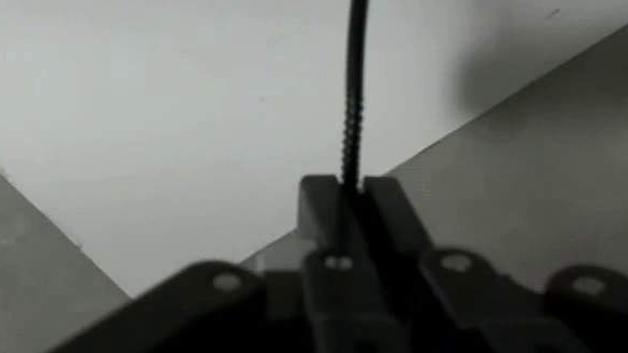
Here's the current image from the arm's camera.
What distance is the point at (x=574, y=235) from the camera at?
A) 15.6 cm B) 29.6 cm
B
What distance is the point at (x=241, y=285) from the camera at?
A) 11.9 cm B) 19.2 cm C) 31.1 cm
A
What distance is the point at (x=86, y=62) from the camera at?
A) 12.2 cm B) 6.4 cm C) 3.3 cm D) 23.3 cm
D
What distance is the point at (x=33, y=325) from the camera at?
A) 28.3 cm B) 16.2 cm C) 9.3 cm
A
